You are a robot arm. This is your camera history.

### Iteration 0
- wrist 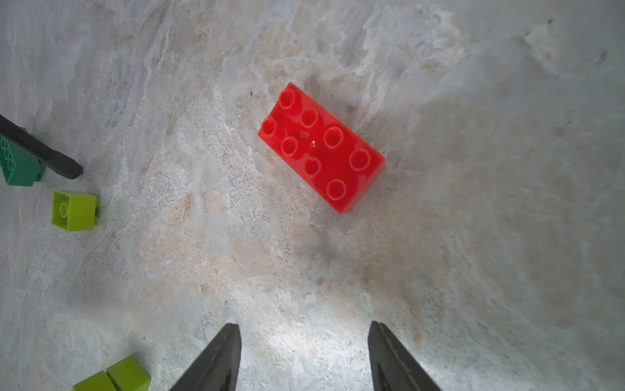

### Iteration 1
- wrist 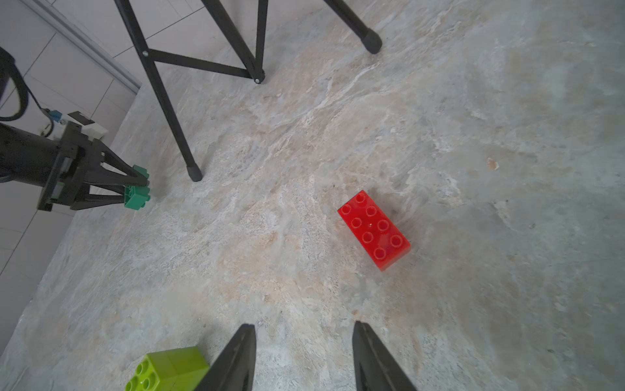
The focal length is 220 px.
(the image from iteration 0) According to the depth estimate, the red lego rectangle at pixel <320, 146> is 110 mm from the camera.
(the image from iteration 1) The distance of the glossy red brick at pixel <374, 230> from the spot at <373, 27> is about 284 mm.
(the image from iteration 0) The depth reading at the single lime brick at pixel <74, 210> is 202 mm.
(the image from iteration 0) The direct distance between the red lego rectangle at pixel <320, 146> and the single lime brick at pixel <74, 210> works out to 240 mm.
